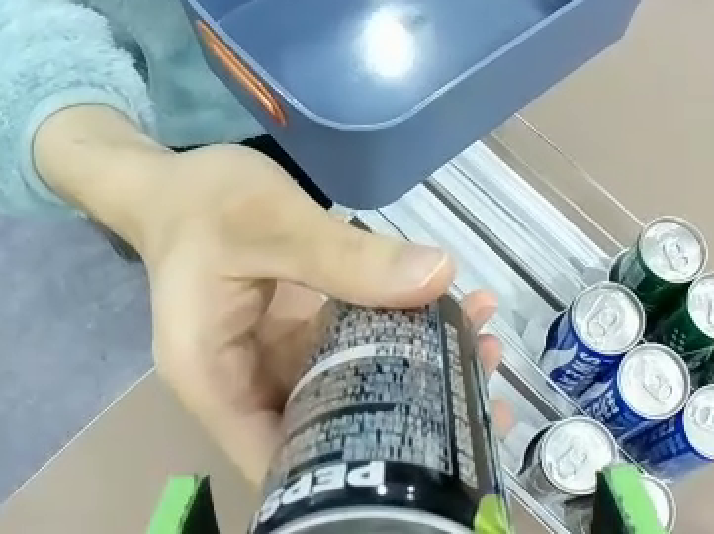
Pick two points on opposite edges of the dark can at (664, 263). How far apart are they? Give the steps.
Actual span ~ 4.7 cm
Endpoints: (637, 240), (687, 282)
Span in pixels = sqrt((687 - 637)**2 + (282 - 240)**2) = 65 px
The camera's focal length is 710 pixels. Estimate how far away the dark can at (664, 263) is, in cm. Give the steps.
Depth = focal length * actual span / span in pixels = 710 * 4.7 / 65 = 51.3 cm
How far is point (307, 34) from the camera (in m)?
0.447
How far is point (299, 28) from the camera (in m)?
0.448
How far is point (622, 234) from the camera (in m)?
0.643
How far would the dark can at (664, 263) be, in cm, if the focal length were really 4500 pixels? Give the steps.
Depth = focal length * actual span / span in pixels = 4500 * 4.7 / 65 = 325.4 cm
